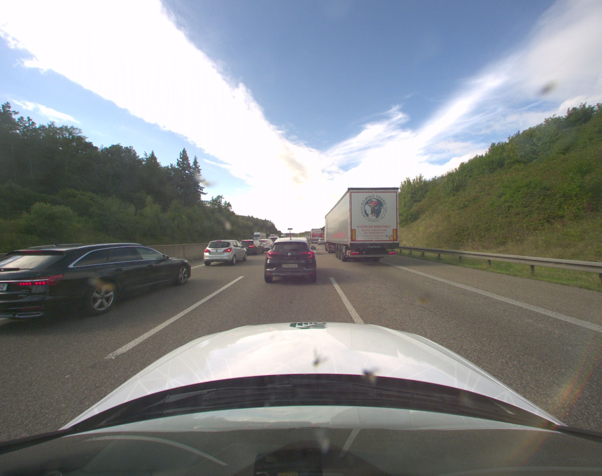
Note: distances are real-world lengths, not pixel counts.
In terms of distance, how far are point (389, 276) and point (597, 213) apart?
482 inches

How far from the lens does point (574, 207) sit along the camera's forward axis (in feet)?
40.9

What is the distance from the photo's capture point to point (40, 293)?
378 cm

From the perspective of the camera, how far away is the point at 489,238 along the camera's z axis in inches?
605

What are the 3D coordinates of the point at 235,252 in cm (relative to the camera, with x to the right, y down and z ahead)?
(-411, 94, 1320)

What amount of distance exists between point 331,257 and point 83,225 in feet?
129

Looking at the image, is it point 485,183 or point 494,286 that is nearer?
point 494,286

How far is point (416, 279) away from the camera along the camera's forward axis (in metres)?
8.06

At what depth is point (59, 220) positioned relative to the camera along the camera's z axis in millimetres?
27347

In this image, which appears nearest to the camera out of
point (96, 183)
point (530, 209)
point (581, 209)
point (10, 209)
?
point (581, 209)

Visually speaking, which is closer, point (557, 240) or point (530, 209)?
point (557, 240)

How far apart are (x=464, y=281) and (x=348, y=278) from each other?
3793mm

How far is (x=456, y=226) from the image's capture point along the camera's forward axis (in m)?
17.8

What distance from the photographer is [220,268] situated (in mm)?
12002

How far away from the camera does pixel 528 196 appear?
49.3ft

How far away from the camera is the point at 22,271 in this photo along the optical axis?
3656 millimetres

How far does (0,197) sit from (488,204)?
185 ft

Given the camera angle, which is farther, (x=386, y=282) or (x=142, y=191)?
(x=142, y=191)

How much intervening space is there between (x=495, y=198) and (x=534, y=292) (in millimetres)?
15335

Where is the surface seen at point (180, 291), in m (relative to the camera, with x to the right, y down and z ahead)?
(-3.69, 1.60, 6.64)

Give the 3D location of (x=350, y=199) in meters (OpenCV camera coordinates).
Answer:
(2.25, -1.82, 11.18)

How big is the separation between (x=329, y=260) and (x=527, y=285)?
9.53 meters

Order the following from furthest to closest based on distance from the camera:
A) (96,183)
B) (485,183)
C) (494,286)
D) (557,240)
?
(96,183) > (485,183) > (557,240) > (494,286)
